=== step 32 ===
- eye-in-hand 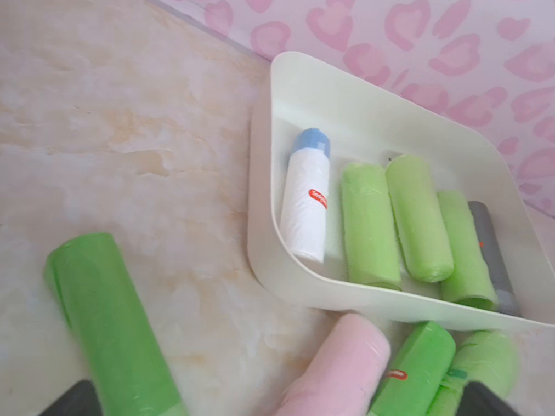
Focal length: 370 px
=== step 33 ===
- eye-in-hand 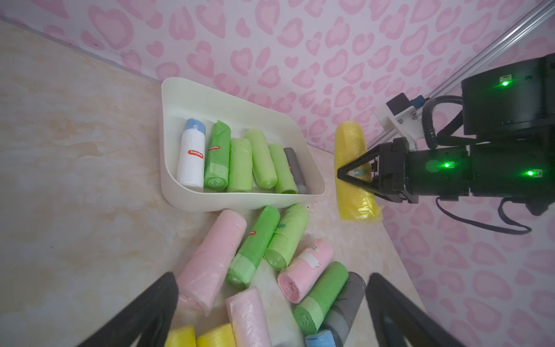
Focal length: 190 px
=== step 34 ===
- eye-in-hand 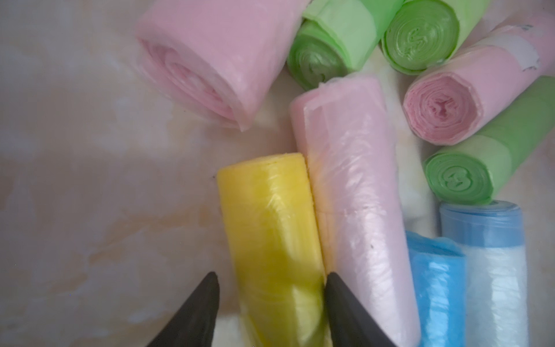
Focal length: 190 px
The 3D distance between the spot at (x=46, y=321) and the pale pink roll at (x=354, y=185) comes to 15 centimeters.
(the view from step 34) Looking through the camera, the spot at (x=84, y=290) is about 9 centimeters away.
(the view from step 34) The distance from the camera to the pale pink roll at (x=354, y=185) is 9 centimeters.
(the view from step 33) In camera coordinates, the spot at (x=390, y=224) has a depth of 75 centimeters.
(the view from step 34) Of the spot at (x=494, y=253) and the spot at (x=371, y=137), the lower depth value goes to the spot at (x=371, y=137).
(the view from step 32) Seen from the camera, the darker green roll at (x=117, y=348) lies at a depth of 23 centimeters.
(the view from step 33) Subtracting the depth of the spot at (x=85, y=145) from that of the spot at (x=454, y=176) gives -10 centimeters.
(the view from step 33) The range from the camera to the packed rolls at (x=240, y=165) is 40 centimeters.
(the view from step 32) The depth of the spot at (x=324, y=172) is 38 centimeters.
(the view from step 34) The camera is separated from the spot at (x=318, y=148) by 9 centimeters.
